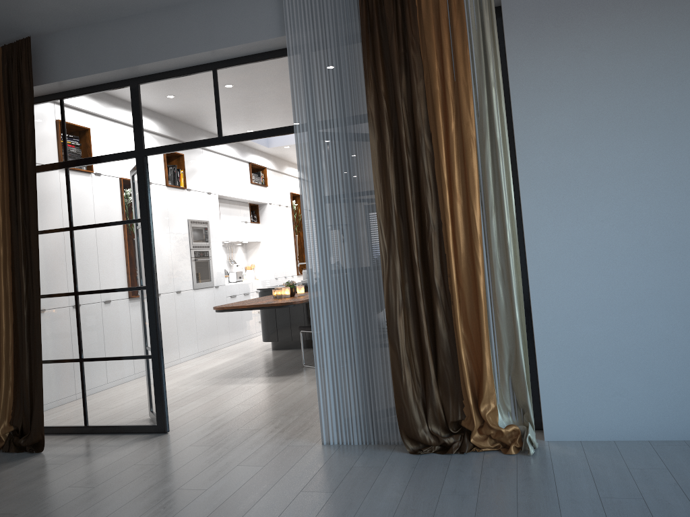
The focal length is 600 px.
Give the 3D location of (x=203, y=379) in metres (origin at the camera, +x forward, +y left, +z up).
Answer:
(6.61, 1.57, -1.51)

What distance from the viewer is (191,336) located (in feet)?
27.3

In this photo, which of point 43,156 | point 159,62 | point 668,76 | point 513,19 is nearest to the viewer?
point 668,76

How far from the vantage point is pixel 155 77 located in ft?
14.8

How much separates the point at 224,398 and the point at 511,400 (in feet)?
9.60

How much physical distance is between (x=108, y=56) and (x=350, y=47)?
6.08 ft

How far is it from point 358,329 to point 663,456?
181cm

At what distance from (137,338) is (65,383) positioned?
761 millimetres

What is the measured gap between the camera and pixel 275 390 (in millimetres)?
5687

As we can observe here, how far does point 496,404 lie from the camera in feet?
11.6

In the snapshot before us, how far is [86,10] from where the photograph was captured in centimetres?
418

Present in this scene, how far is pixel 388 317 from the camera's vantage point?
11.7 feet

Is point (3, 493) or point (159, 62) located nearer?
point (3, 493)

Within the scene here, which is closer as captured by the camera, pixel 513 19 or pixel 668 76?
pixel 668 76

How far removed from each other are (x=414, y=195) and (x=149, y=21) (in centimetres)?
232

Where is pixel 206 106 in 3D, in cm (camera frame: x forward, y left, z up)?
(440, 102, 101)

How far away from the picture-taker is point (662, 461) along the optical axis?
306 cm

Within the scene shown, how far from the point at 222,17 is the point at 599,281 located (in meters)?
2.99

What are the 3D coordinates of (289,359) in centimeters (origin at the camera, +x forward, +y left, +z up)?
(744, 69, -146)

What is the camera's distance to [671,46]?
3.36 meters

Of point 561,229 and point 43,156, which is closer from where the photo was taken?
point 561,229

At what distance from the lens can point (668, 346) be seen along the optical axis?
3356 millimetres

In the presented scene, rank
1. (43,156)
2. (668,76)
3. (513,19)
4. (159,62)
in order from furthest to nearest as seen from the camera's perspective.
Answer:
(43,156)
(159,62)
(513,19)
(668,76)
